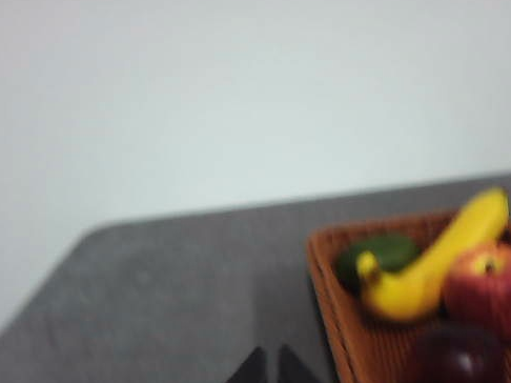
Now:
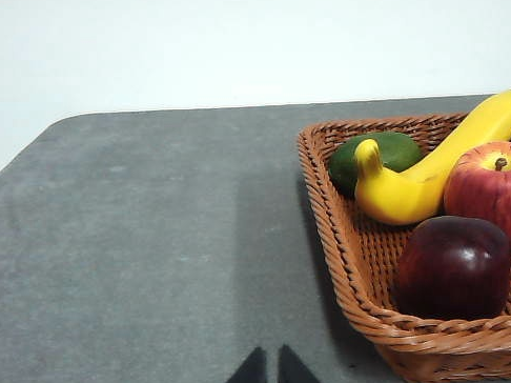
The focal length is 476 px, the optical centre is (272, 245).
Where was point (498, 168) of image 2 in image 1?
[488, 273]
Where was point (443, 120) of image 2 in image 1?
[437, 219]
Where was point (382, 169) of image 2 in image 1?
[381, 277]
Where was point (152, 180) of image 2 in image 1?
[176, 287]
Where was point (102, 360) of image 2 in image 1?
out of view
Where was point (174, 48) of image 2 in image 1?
[190, 161]
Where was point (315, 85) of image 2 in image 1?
[320, 181]
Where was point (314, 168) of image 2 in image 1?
[322, 276]
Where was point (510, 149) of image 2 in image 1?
[498, 253]
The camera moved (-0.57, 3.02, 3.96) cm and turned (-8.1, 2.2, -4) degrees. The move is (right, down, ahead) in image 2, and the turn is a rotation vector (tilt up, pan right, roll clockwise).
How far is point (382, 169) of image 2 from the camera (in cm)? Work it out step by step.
In image 1: (381, 277)
Lens distortion: small
Corrected for the turn = (381, 277) rotated by (8.1, -2.2, 4) degrees = (362, 216)
Disparity in y = 216 - 169 = 47 px
Pixels from centre = 216 - 245 = -29 px
Depth = (focal length * move down - pixels from centre * move ahead) / disparity = (476 * 3.02 - (-29) * 3.96) / 47 = (1437.52 - (-114.84)) / 47 = 1552.36 / 47 = 33.0 cm
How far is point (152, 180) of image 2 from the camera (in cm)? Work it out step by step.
In image 1: (176, 287)
Lens distortion: small
Corrected for the turn = (176, 287) rotated by (8.1, -2.2, 4) degrees = (157, 212)
Disparity in y = 212 - 180 = 32 px
Pixels from centre = 212 - 245 = -33 px
Depth = (focal length * move down - pixels from centre * move ahead) / disparity = (476 * 3.02 - (-33) * 3.96) / 32 = (1437.52 - (-130.68)) / 32 = 1568.2 / 32 = 49.0 cm
